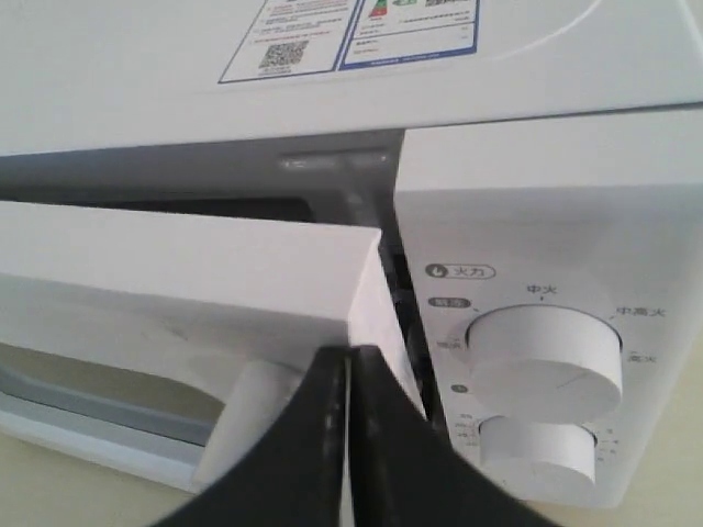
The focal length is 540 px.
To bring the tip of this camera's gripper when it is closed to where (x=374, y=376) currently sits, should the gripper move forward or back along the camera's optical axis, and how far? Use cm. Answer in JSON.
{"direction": "back", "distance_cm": 2.0}

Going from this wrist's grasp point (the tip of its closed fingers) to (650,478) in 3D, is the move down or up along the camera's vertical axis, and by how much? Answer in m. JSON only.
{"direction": "down", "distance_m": 0.103}

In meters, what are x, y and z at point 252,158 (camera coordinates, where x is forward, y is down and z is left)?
(0.178, -0.027, 0.032)

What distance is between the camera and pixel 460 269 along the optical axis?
0.155m

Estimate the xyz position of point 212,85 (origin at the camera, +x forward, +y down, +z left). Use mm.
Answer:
(202, -58, 51)

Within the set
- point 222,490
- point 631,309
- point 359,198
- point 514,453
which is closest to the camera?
point 222,490

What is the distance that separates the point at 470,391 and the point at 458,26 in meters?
0.133

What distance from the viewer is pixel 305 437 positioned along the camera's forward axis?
8.0 cm

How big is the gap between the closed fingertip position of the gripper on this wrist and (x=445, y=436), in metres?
0.149

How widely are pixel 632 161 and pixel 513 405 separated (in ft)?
0.288

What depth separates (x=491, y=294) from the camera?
0.527 ft

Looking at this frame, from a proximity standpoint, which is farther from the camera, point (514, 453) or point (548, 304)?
point (514, 453)

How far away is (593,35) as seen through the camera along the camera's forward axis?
0.162m

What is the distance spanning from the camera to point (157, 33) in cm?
24.8

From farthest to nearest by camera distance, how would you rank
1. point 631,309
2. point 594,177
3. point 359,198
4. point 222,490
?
point 359,198
point 631,309
point 594,177
point 222,490

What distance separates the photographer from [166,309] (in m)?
0.132

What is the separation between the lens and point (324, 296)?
0.388ft

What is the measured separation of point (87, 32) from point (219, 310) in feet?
0.701

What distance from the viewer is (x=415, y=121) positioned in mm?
157

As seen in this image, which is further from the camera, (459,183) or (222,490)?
(459,183)

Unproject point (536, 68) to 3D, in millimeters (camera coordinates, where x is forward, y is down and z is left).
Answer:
(159, -50, -54)

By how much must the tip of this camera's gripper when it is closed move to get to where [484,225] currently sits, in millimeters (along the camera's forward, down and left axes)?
(20, -36, -36)

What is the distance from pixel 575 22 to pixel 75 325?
0.175 meters

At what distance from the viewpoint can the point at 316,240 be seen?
0.431 ft

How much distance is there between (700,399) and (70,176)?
1.192 ft
